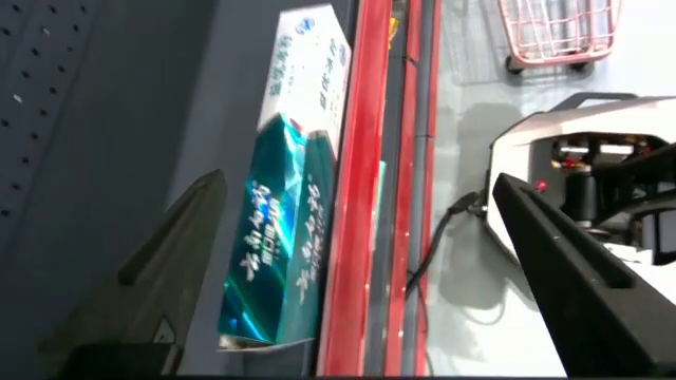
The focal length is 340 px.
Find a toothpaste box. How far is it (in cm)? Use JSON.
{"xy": [273, 301], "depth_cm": 17.8}
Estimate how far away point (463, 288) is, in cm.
104.1
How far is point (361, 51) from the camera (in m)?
0.260
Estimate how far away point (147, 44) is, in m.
0.326
